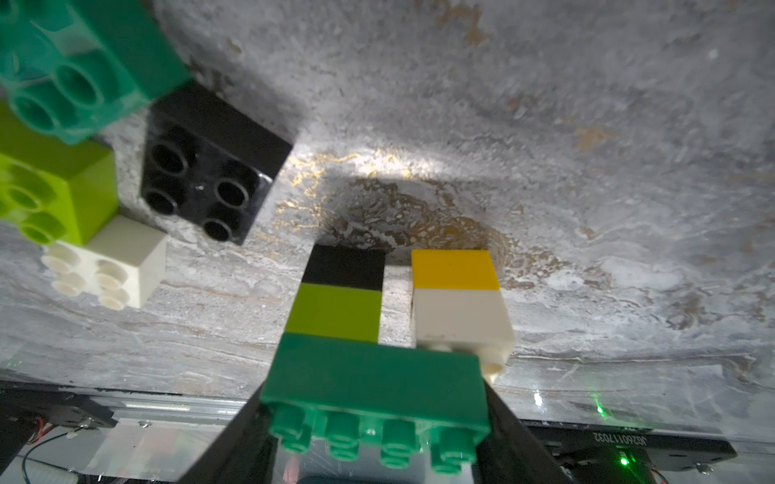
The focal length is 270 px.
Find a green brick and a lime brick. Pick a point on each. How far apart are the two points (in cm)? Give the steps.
Green brick: at (90, 59), depth ≈ 5.6 cm
Lime brick: at (332, 311), depth ≈ 9.0 cm
Offset across the image ≈ 7.3 cm
Depth offset = 9.0 − 5.6 = 3.4 cm
Distance = √(offset across the image² + depth offset²) = √(7.3² + 3.4²) = 8.1 cm
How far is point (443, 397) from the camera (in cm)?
7.1
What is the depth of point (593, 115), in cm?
7.2
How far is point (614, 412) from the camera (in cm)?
21.3
